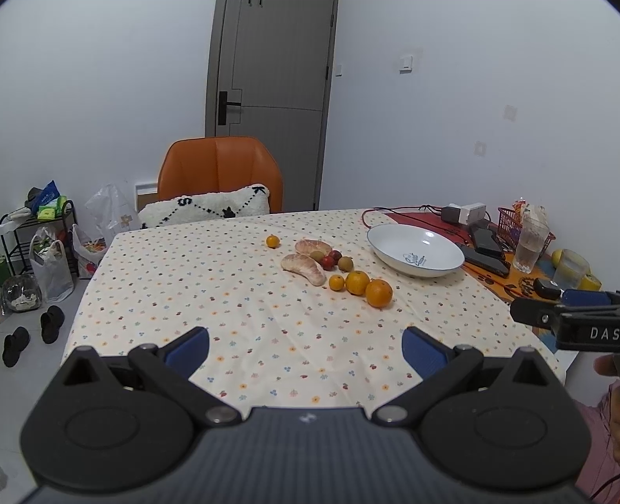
Prompt: Which one's nearer, the spot at pixel (266, 117) or the orange chair at (220, 167)?
Response: the orange chair at (220, 167)

Prompt: depth from camera for the lone small orange at (272, 241)
Give it in feet.
Response: 1.9 feet

Prompt: Which is nearer to us in this shot, the flowered cloth at (216, 296) or the white bowl at (448, 251)?
Response: the flowered cloth

Prompt: How far is the spot at pixel (432, 390) from me, looking through this camera? Give it in feet.
Response: 0.2 feet

Prompt: Depth to the spot at pixel (234, 133), please. Give it in feet.
Response: 6.0 feet

Prompt: Between the lone small orange at (272, 241) and the white bowl at (448, 251), what's the distance? Give it in feet.
Response: 1.2 feet

Prompt: Please tell me the depth of the spot at pixel (412, 136) as seen from the camera. Give it in feet.
Response: 4.2 feet

